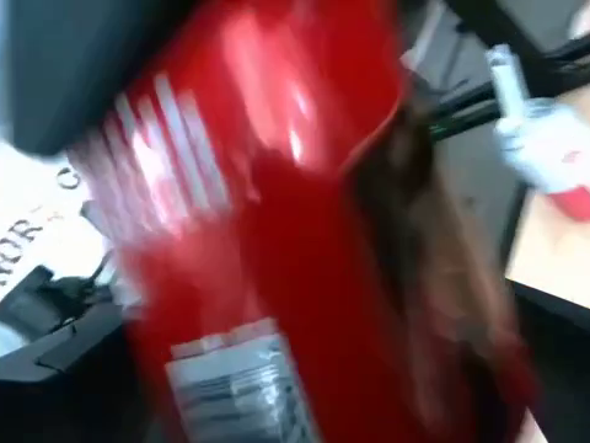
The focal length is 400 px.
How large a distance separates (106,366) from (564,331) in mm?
86

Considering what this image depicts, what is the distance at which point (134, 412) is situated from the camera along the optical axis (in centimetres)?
7.9

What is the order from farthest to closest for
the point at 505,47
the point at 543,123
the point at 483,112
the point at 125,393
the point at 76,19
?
1. the point at 483,112
2. the point at 505,47
3. the point at 543,123
4. the point at 125,393
5. the point at 76,19

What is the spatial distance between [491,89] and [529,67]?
0.425 feet

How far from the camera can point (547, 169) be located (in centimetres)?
33.3

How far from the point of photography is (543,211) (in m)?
0.428

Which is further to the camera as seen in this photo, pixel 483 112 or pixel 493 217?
pixel 483 112

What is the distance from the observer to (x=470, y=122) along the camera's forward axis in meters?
0.620

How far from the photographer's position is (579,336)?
0.072 meters

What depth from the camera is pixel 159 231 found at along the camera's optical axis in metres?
0.059

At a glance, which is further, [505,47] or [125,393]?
[505,47]

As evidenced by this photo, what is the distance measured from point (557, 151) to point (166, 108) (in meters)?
0.359

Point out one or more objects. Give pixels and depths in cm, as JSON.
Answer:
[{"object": "red can wall", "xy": [273, 185], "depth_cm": 5.6}]

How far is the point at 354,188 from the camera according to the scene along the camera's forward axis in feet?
0.190

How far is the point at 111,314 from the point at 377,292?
0.171ft

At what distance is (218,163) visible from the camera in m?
0.055

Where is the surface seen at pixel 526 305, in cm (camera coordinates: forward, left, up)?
(8.7, -5.2, -1.9)

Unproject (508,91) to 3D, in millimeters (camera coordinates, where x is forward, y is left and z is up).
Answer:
(477, -262, 159)
